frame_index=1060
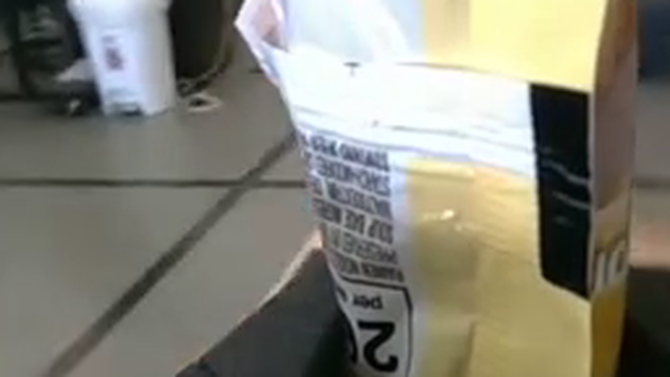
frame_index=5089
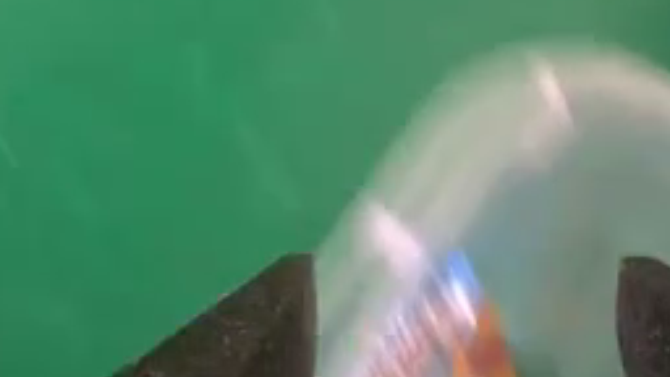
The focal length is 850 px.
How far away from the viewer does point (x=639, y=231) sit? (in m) 0.30
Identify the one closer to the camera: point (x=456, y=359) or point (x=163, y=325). point (x=456, y=359)
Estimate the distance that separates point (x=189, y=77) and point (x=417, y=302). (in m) 0.15
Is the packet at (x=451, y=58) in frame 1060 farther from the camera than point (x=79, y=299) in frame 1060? No
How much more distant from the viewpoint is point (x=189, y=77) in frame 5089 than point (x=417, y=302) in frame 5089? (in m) 0.12
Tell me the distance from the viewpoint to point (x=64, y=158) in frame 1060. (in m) 3.70
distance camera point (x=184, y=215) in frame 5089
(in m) 0.28
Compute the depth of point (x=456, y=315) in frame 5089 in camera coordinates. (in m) 0.17
